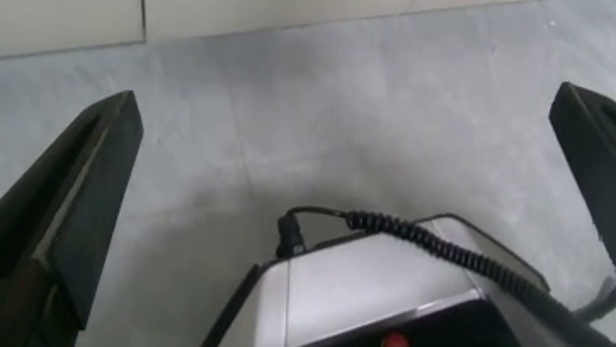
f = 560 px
1. Who is nearer to the camera, point (199,147) or point (477,72)?
point (199,147)
2. What's the camera depth reading for the grey floor near (327,109) (millimeters)?
922
3. How far away does point (591,257) sit from the point where this was shot (millimeters)?
986
4. Quick one: point (288,196) nearer the lens than point (489,41)?
yes
5. Checking: how far is the grey floor near (327,109) from point (477,72) (millimeters)?
307
6. What's the length of the vector from point (465,85) to point (489,41) (millimeters)?
112
7. Find the distance between point (465,85) and the camera. Report lengths in millimeters.
1001
